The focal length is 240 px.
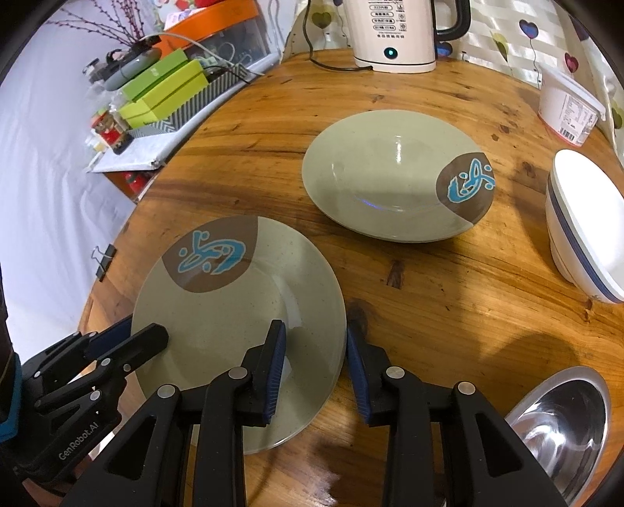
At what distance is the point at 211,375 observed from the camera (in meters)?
0.127

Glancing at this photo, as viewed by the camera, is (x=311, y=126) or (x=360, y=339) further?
(x=311, y=126)

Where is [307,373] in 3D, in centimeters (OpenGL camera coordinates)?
(-0.2, -5.3, -10.9)

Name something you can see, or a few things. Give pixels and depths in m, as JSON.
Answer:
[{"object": "wooden table", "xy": [448, 292], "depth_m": 0.127}]

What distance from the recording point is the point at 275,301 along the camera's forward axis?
0.445 feet

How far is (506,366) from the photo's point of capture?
0.097 meters

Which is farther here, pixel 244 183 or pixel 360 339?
pixel 244 183

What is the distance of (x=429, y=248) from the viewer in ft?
0.465

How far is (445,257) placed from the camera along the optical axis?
0.136 m

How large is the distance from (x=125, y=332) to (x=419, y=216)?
0.726 ft

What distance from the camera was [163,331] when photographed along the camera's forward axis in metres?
0.131

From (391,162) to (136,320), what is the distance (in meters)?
0.229

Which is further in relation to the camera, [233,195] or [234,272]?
[233,195]

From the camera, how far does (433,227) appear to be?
129mm

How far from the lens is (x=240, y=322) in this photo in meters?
0.137

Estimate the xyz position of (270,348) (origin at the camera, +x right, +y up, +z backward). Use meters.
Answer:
(-0.017, -0.034, -0.093)

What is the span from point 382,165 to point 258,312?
0.463 feet

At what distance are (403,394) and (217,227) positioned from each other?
150mm
